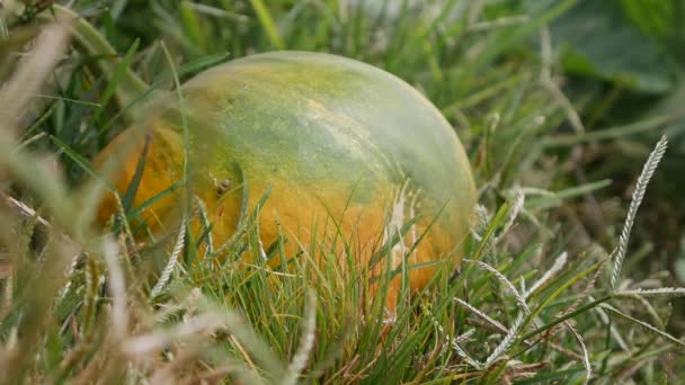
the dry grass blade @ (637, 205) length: 3.6 in.
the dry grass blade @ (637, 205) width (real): 0.2 in.
